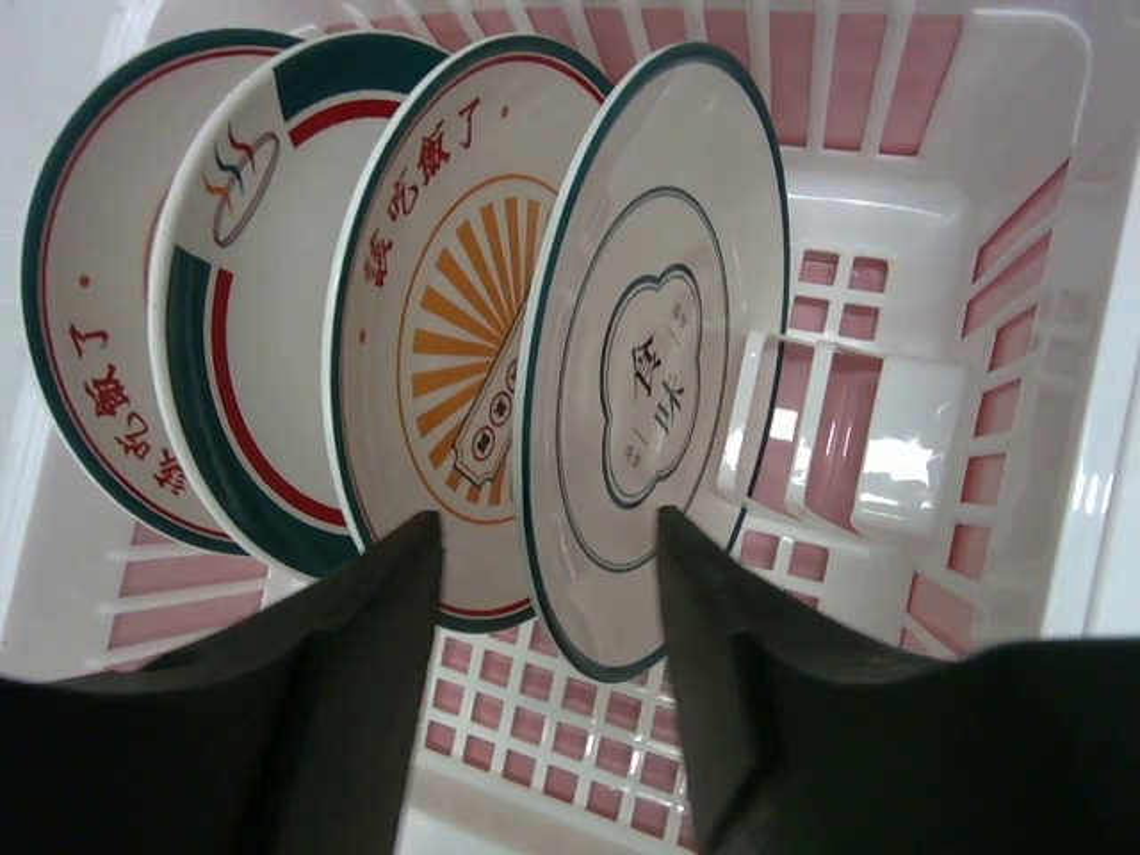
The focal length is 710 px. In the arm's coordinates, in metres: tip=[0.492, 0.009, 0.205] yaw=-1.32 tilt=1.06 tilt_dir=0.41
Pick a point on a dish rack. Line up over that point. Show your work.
Dish rack: at (959, 132)
Spot straight below the gripper: (574, 525)
Error right in the image ~ 0.113 m
Error up in the image ~ 0.130 m
Image right, in the arm's axes = (cos(yaw), sin(yaw)) = (cos(-1.32), sin(-1.32)) = (0.248, -0.969)
Image up, in the arm's axes = (-sin(yaw), cos(yaw)) = (0.969, 0.248)
Move = error right * image right + error up * image up = 0.113 * (0.248, -0.969) + 0.130 * (0.969, 0.248) = (0.154, -0.077) m
Goal = tip + move = (0.492, 0.009) + (0.154, -0.077) = (0.646, -0.068) m
Distance to move = sqrt(0.154**2 + (-0.077)**2) = 0.172 m
Lined up before the move (within 0.02 m)? 0.172 >= 0.02, so no
